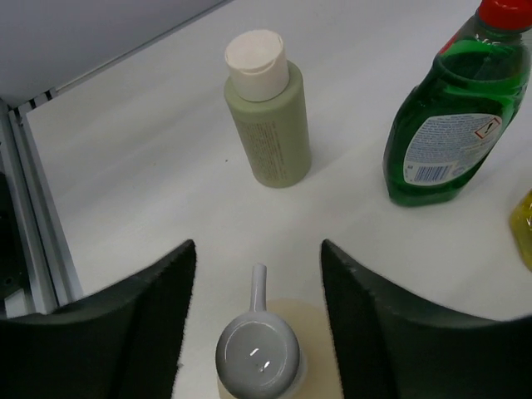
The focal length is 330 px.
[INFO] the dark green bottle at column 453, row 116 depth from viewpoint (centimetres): 22
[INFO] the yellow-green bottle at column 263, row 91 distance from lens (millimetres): 253
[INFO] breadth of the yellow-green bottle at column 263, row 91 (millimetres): 62
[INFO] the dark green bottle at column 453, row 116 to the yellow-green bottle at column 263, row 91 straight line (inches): 5
